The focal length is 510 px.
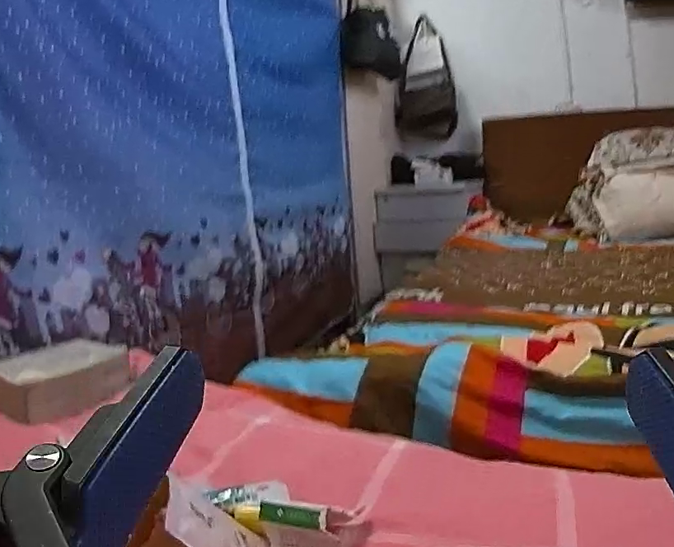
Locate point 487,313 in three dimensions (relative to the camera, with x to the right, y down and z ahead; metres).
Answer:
(0.273, 0.077, 0.903)

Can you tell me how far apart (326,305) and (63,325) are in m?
1.025

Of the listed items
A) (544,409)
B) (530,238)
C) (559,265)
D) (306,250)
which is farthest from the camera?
(530,238)

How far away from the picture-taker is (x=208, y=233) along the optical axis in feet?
3.829

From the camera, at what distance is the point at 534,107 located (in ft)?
7.540

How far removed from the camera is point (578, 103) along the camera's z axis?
7.192 feet

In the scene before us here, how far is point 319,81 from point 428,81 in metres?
0.950

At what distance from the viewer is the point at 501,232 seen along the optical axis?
1936mm

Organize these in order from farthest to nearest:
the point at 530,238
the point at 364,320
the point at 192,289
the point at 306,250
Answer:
the point at 530,238 > the point at 306,250 > the point at 192,289 > the point at 364,320

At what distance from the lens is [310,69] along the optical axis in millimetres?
1624

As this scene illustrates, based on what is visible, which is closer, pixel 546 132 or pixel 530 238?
pixel 530 238

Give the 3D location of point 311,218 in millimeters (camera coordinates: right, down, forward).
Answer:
(-81, -174, 1621)

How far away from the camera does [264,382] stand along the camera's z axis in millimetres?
640

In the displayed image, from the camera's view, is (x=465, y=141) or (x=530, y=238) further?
(x=465, y=141)

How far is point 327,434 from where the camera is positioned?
0.340 metres

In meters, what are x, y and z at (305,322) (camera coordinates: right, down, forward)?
(-0.101, 0.155, 1.602)

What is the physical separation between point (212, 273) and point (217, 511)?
101.7 centimetres

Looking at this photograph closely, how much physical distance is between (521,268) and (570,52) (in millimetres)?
1474

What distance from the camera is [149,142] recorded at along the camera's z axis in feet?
3.280

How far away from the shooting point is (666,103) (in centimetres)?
198.1

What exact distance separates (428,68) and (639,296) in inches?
73.25

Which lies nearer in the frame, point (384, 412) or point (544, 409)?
point (544, 409)

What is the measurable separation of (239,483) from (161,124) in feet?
3.033
